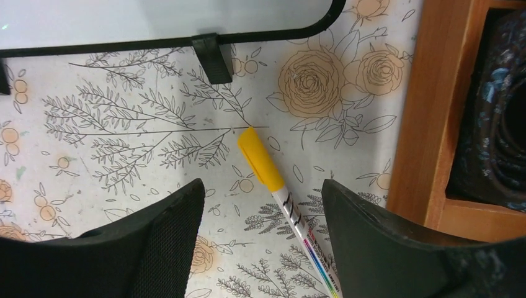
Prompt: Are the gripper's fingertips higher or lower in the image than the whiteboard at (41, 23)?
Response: lower

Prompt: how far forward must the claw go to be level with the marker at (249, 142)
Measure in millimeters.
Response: 31 millimeters

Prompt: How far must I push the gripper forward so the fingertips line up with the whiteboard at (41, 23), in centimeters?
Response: 9 centimeters

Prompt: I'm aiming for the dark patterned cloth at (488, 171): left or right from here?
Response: right

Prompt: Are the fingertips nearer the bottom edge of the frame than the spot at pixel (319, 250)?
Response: no

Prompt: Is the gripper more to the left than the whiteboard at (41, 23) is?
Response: no

